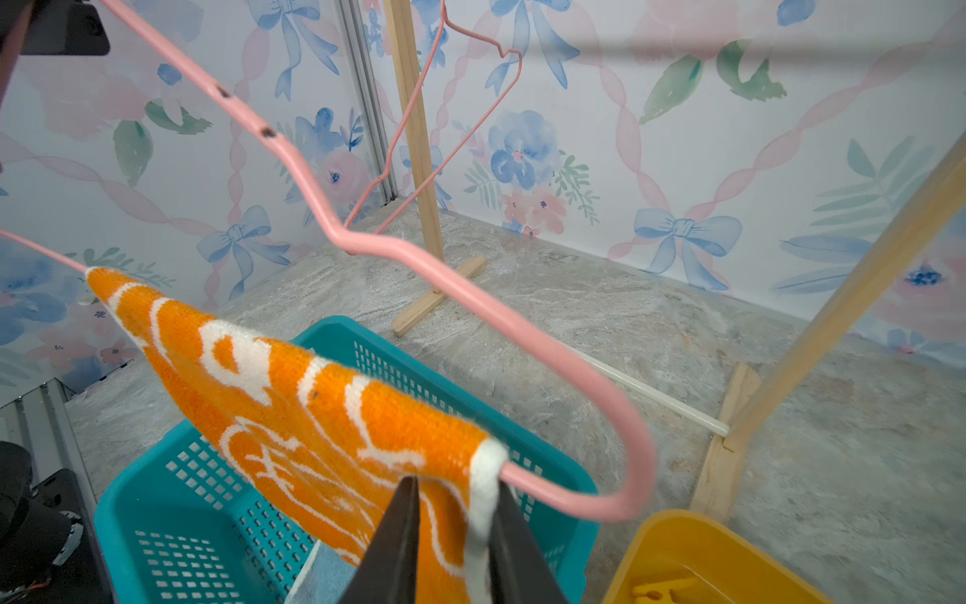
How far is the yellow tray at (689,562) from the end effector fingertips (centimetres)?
Around 32.8 centimetres.

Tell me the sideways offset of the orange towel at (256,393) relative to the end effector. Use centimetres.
Left 8.3 centimetres.

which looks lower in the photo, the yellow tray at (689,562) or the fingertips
The yellow tray at (689,562).

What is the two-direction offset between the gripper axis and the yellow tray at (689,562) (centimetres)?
Right 20.0 centimetres, down 23.7 centimetres.

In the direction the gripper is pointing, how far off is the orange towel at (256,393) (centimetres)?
Around 4.3 centimetres.

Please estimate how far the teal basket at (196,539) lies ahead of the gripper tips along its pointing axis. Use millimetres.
Around 133 millimetres.

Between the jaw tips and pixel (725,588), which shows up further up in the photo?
The jaw tips.

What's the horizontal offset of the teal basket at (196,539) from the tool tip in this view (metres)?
Left 0.259 metres.

